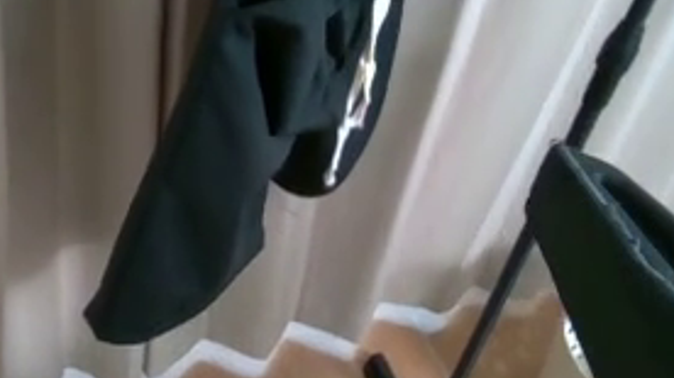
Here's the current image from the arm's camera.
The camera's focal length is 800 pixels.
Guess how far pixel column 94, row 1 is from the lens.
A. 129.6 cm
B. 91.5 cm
B.
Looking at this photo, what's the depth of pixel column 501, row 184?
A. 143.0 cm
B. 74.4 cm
A.
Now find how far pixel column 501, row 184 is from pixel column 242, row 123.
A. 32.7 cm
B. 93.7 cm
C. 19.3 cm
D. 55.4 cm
B.
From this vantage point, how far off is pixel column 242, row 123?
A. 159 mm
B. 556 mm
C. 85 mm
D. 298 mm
B.
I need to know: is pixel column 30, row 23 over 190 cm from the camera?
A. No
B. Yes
A.
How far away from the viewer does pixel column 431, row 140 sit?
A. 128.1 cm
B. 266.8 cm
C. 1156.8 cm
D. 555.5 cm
A.
